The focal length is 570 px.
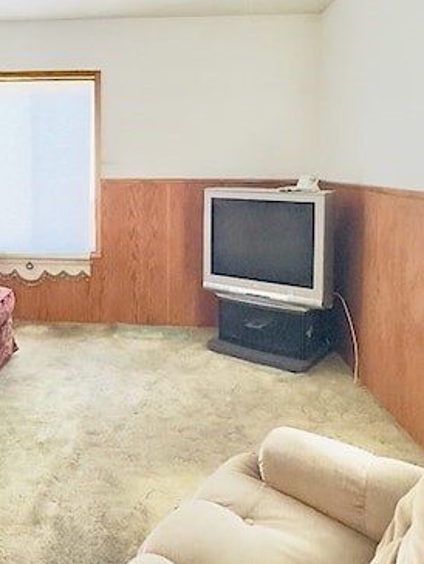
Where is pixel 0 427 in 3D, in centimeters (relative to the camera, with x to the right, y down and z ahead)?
(-103, 69, 277)

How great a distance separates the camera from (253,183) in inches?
173

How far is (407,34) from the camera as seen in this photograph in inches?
105

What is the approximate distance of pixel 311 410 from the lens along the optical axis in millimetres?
3205

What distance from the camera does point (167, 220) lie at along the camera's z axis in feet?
14.4

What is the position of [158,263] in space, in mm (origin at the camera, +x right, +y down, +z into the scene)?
(-432, -167, 4431)

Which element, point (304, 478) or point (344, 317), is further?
point (344, 317)

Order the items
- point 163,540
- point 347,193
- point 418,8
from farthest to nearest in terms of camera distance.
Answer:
1. point 347,193
2. point 418,8
3. point 163,540

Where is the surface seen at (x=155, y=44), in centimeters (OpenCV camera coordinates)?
(-43, -182, 410)

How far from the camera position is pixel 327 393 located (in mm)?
3432

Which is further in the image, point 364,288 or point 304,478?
point 364,288

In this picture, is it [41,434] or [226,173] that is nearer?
[41,434]

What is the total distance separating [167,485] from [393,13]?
2.43 metres

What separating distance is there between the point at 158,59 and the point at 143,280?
5.61ft

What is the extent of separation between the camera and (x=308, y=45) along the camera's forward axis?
4.18m

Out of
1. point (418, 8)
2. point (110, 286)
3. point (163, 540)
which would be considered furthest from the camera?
point (110, 286)

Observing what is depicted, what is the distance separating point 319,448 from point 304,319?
2.16 metres

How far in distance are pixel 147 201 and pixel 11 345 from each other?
1.48 metres

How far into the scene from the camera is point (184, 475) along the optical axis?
2.50 m

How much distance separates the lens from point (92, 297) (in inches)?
175

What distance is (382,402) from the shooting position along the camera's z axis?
3.30m

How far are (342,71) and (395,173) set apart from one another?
1.10 m

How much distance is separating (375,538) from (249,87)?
340 centimetres
